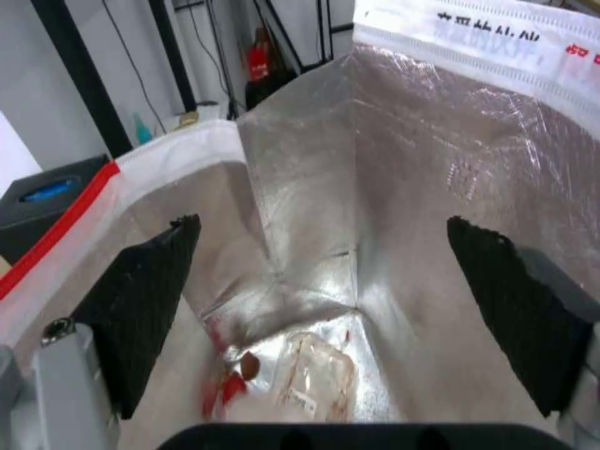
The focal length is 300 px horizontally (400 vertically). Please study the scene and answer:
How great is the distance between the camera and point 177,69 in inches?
48.35

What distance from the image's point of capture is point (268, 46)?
2431 mm

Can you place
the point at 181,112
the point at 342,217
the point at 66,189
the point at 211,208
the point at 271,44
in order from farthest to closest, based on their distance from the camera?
the point at 271,44
the point at 181,112
the point at 66,189
the point at 342,217
the point at 211,208

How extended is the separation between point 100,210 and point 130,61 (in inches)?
37.97

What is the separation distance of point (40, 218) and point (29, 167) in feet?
0.599

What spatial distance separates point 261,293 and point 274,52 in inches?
92.51

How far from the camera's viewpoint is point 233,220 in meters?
0.303

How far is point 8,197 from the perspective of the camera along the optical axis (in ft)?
2.057

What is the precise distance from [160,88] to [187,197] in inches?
42.87

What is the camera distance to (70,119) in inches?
30.03

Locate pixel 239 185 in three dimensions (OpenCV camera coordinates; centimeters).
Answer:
(-5.8, -2.7, 28.4)

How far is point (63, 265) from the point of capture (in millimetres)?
204

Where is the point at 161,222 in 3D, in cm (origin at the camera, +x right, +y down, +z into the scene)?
(-12.1, 0.0, 26.0)

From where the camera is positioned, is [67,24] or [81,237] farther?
[67,24]

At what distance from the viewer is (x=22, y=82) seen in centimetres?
65.2

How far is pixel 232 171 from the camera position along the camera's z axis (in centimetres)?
27.3

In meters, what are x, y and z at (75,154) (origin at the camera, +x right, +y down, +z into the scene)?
(-0.584, -0.133, 0.773)

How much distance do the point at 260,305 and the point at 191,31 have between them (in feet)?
4.877

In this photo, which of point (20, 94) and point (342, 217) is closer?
point (342, 217)

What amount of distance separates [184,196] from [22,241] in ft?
1.787

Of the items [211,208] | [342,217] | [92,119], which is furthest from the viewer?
[92,119]

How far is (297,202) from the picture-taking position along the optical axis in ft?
1.057

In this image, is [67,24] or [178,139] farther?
[67,24]
